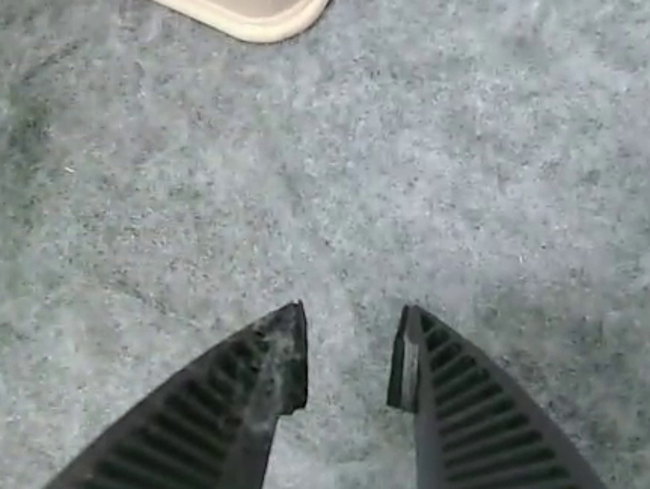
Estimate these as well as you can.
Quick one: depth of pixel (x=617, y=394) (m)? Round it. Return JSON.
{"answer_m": 0.15}
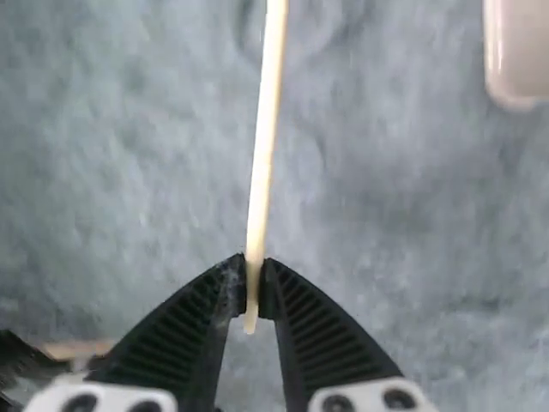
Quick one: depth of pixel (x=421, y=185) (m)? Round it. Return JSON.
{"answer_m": 0.19}
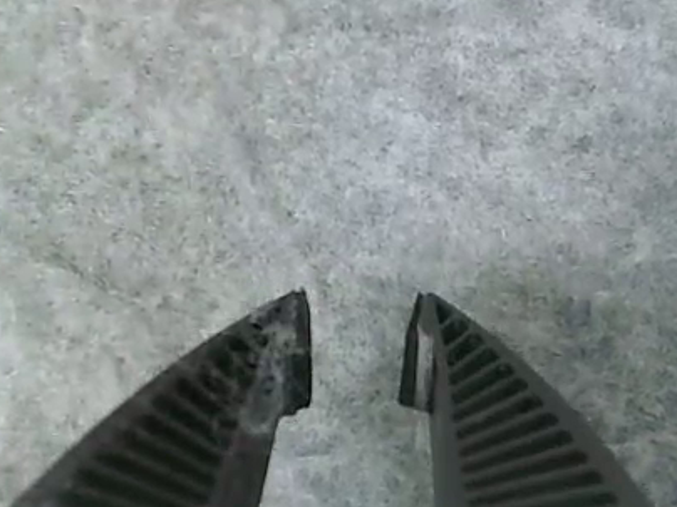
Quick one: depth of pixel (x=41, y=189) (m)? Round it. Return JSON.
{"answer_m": 0.18}
